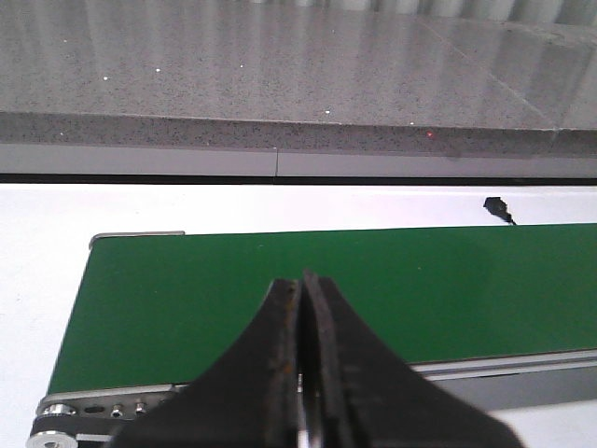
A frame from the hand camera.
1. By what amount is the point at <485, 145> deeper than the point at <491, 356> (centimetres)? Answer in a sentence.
In this image, the point at <485, 145> is behind the point at <491, 356> by roughly 28.2 cm.
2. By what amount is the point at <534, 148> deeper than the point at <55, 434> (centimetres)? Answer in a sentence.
In this image, the point at <534, 148> is behind the point at <55, 434> by roughly 36.7 cm.
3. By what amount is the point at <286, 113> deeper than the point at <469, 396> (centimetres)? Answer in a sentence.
In this image, the point at <286, 113> is behind the point at <469, 396> by roughly 22.6 cm.
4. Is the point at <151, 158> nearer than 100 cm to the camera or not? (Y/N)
Y
